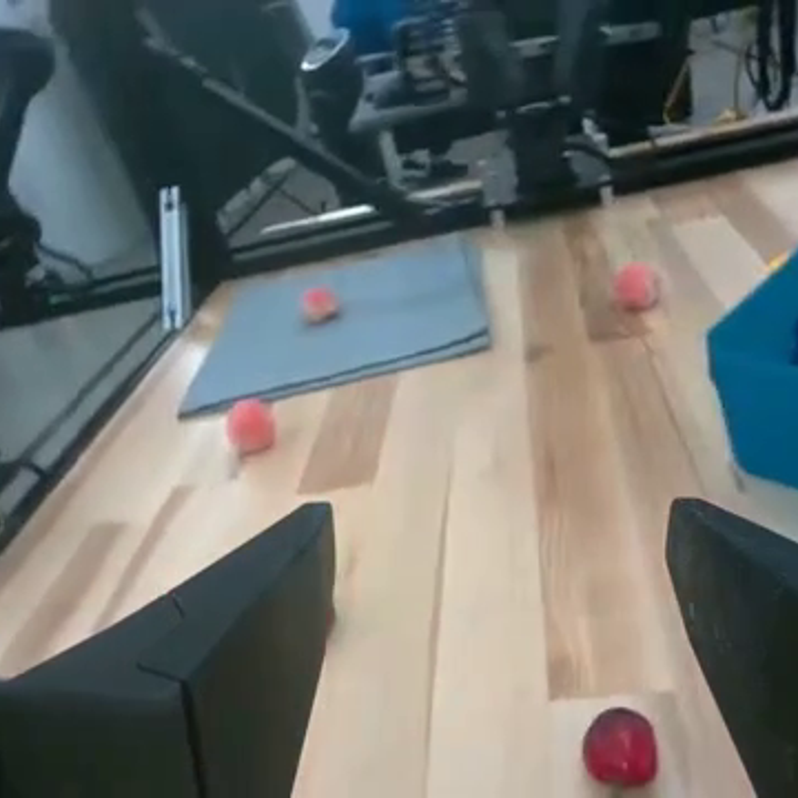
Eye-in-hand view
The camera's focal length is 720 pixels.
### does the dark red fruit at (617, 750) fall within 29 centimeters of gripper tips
Yes

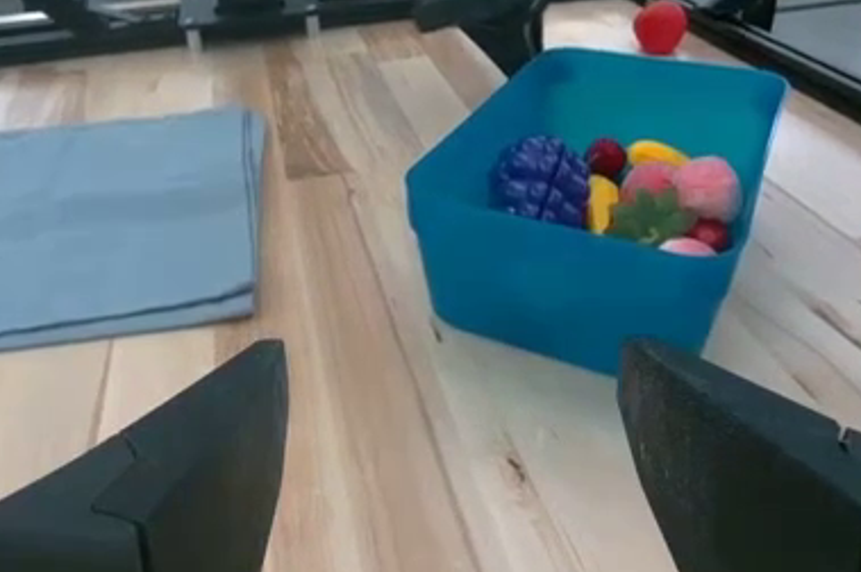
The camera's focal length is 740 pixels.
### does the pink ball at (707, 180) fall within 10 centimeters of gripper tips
No

